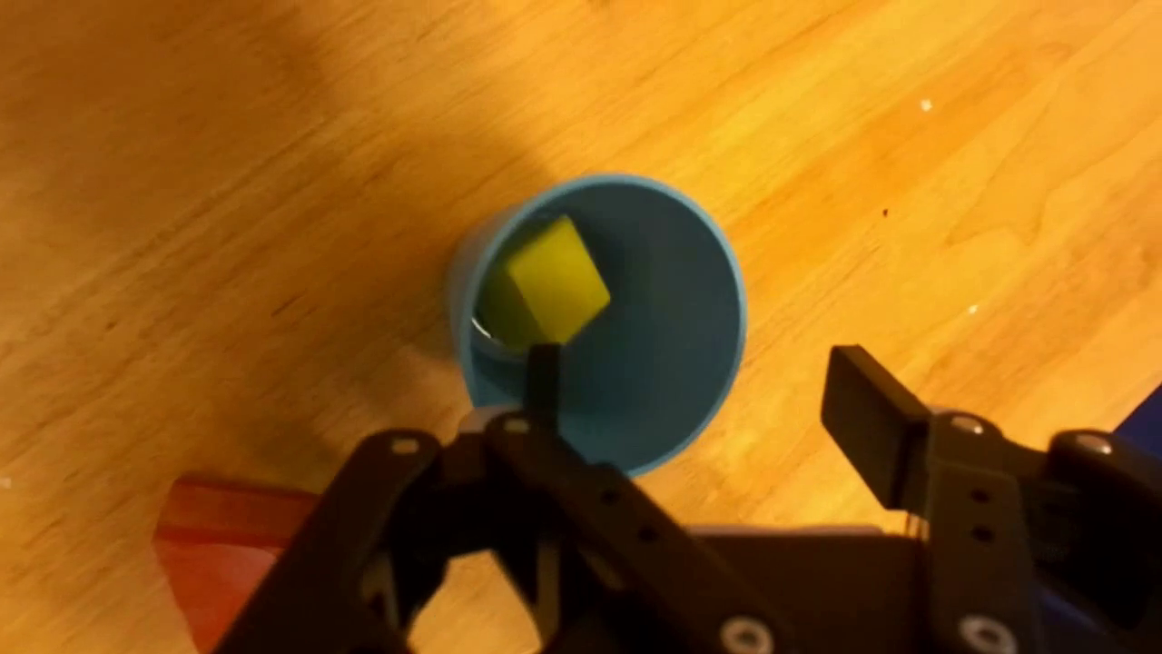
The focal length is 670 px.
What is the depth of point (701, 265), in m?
0.182
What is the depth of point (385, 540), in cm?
9.3
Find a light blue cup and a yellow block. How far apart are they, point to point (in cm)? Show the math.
Light blue cup: at (672, 300), depth ≈ 20.0 cm
Yellow block: at (564, 282), depth ≈ 20.2 cm
Offset in the image plane ≈ 3.3 cm
Depth offset = 20.2 − 20.0 = 0.2 cm
Total distance = √(offset in the image plane² + depth offset²) = √(3.3² + 0.2²) = 3.3 cm
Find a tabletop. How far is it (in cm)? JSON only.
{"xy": [954, 227], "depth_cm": 29.5}
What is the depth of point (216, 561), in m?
0.182
